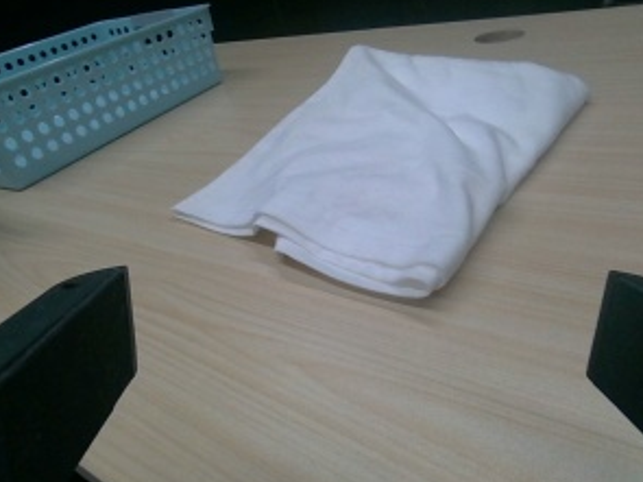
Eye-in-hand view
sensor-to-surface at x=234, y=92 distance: 523 millimeters
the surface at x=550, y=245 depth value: 205 millimeters
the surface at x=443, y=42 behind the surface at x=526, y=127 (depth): 250 millimeters
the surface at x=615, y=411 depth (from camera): 137 millimeters
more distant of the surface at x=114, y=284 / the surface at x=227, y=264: The surface at x=227, y=264
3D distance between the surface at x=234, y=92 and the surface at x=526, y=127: 341 millimeters
